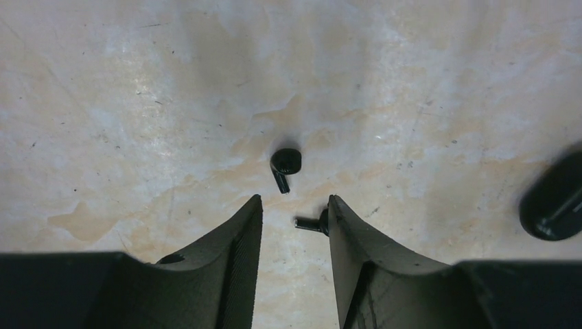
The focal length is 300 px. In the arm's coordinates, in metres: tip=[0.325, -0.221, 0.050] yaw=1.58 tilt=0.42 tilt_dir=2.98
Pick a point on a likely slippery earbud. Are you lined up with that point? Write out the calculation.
Likely slippery earbud: pixel (285, 159)
Spot straight below the gripper: (292, 178)
Offset right in the image ≈ -0.003 m
Offset up in the image ≈ 0.011 m
Image right, in the arm's axes = (cos(yaw), sin(yaw)) = (cos(1.58), sin(1.58)) = (-0.009, 1.000)
Image up, in the arm's axes = (-sin(yaw), cos(yaw)) = (-1.000, -0.009)
Move = offset right × image right + offset up × image up = -0.003 × (-0.009, 1.000) + 0.011 × (-1.000, -0.009) = (-0.011, -0.003) m
Goal = tip + move = (0.325, -0.221) + (-0.011, -0.003) = (0.314, -0.224) m
Length of the move = √((-0.011)² + (-0.003)²) = 0.011 m
Lined up (within 0.02 m)? 0.011 < 0.02, so yes
